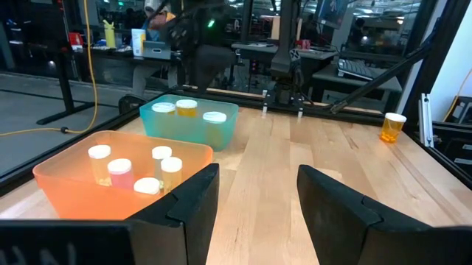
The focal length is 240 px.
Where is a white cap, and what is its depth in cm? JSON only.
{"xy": [99, 151], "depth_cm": 32.0}
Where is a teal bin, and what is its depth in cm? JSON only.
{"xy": [202, 124], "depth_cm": 45.6}
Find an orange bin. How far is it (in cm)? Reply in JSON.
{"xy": [82, 199], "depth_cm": 26.5}
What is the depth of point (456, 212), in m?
0.366
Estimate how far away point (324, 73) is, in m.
1.110
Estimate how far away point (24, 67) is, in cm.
362.4
